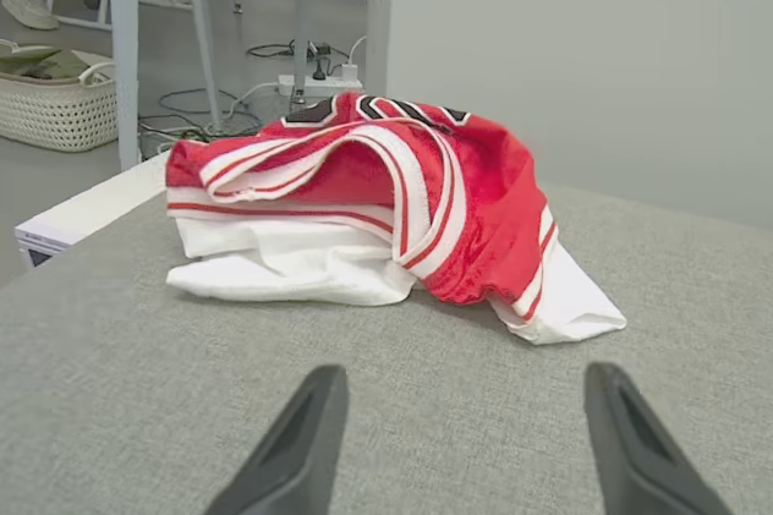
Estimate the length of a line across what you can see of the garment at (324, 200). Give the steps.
Physical size: about 21.2 cm
Edges: (167, 178), (557, 233)
Apparent size = sqrt((557 - 167)^2 + (233 - 178)^2) = 394 px
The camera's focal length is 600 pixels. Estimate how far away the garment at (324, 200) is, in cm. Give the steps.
Distance = focal length * physical size / apparent size = 600 * 21.2 / 394 = 32.3 cm
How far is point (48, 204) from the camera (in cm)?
106.6
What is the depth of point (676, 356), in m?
0.289
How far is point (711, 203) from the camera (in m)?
0.657
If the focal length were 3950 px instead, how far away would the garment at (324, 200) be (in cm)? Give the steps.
Distance = focal length * physical size / apparent size = 3950 * 21.2 / 394 = 212.5 cm
